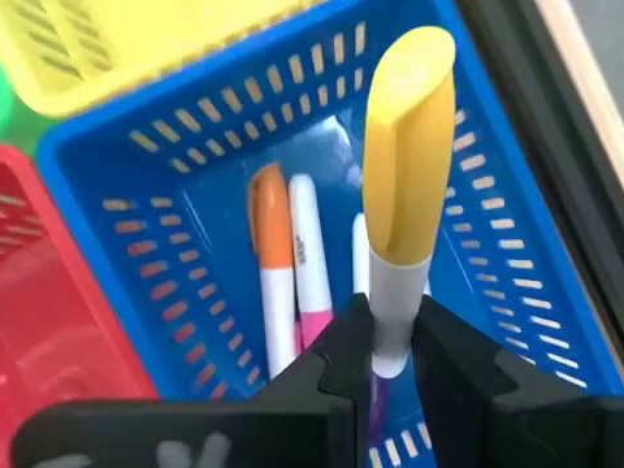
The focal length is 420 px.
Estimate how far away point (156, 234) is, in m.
0.134
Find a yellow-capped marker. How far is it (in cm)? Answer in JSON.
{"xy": [410, 118], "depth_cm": 5.9}
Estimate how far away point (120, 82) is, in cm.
10.5
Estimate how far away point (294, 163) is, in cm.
16.3
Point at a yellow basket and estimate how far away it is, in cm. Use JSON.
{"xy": [81, 50], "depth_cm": 13.5}
